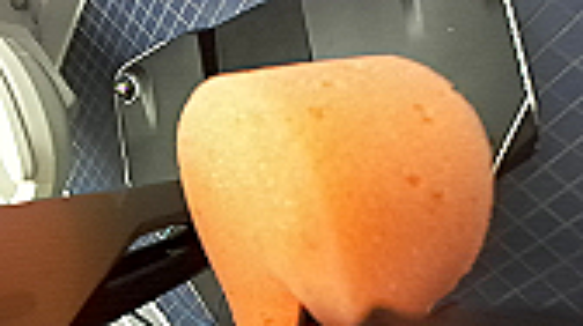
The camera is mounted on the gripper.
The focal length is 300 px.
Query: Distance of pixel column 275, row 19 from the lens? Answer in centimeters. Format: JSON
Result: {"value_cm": 49.5}
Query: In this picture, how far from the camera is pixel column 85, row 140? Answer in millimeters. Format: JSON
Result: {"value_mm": 1084}
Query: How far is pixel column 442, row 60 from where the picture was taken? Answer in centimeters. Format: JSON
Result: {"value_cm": 35.7}
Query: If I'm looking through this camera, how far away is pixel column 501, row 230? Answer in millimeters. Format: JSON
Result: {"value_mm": 578}
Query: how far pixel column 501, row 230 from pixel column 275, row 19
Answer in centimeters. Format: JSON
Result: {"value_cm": 57.1}
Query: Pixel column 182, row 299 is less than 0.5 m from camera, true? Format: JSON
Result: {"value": false}
